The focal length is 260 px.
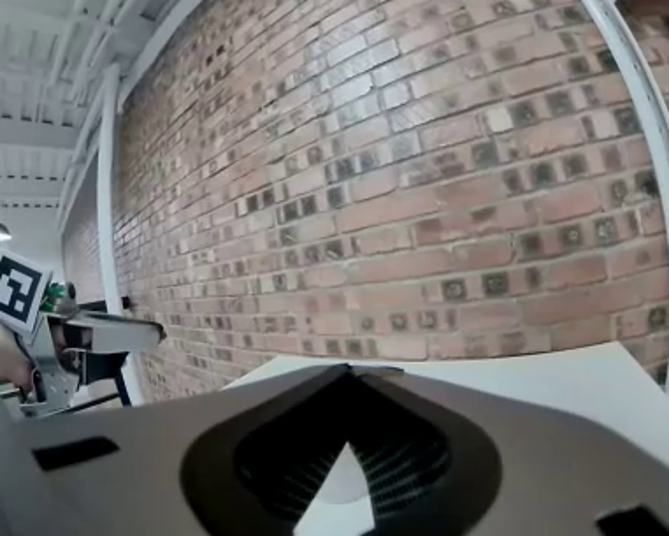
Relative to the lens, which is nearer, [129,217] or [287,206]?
[287,206]

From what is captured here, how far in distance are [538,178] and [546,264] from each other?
156 millimetres

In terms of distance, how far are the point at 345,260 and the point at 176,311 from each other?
93.0cm

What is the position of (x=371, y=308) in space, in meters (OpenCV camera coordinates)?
(0.082, 0.092, 0.595)

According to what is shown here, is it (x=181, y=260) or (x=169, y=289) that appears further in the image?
(x=169, y=289)

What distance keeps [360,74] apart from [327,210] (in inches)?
13.28

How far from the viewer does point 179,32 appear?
0.970 m

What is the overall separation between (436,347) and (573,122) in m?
0.510

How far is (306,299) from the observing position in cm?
69.3

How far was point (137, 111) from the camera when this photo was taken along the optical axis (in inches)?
50.37

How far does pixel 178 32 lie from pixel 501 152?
1652mm

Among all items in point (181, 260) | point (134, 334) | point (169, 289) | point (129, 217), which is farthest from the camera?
point (129, 217)

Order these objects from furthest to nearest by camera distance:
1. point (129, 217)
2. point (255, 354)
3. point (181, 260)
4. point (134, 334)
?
point (129, 217), point (181, 260), point (255, 354), point (134, 334)

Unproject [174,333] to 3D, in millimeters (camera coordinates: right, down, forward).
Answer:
(-759, 323, 1170)

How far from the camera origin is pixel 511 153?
1.294 feet

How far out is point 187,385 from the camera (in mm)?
1187

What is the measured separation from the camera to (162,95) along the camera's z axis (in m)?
1.072

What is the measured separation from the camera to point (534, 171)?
1.243 feet

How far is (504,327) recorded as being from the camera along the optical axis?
450 millimetres

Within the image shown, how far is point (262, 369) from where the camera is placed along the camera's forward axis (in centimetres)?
67.9

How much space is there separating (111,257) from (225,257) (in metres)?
1.387

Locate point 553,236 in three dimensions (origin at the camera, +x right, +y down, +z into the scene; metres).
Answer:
(0.386, -0.046, 0.381)

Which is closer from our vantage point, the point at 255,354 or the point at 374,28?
the point at 374,28
